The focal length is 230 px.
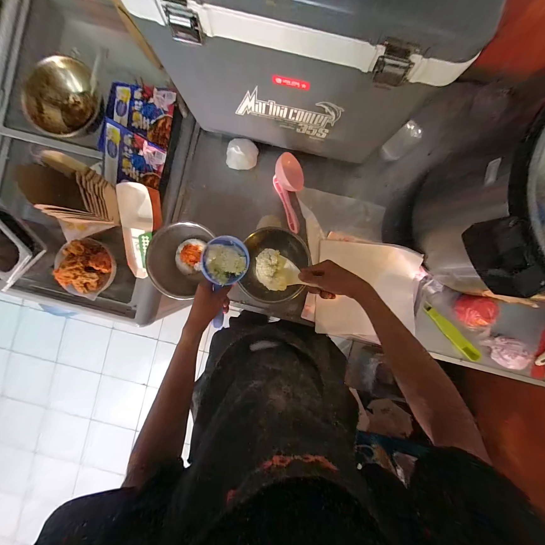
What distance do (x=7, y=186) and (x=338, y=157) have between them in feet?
3.282

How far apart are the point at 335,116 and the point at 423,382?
0.510 m

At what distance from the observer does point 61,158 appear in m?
0.489

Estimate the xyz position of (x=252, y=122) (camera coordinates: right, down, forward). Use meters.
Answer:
(-0.051, -0.378, 0.576)

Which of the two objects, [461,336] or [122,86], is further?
[461,336]

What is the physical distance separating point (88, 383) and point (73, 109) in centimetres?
163.0

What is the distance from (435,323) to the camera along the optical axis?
0.648 metres

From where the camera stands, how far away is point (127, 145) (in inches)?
22.98

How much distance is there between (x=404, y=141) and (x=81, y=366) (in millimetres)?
2096

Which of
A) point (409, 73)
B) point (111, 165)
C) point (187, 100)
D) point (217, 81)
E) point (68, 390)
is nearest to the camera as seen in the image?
point (409, 73)

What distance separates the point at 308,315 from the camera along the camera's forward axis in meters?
0.626

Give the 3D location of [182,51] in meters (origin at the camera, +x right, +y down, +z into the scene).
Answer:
(-0.177, -0.438, 0.455)

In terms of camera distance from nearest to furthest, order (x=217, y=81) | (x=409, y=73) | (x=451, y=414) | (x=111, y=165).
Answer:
(x=409, y=73) → (x=451, y=414) → (x=217, y=81) → (x=111, y=165)

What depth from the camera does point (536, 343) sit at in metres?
0.664

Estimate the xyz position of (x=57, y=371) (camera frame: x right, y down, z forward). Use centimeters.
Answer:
(-140.6, 64.9, 150.7)

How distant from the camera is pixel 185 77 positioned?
0.501 m

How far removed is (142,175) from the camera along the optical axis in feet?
2.021

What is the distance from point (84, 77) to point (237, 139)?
428 mm

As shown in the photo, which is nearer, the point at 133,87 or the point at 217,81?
the point at 217,81

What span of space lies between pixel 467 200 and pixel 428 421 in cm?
47.8

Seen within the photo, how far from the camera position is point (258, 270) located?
0.514 metres

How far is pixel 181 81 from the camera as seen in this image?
1.675ft

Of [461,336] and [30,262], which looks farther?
[461,336]
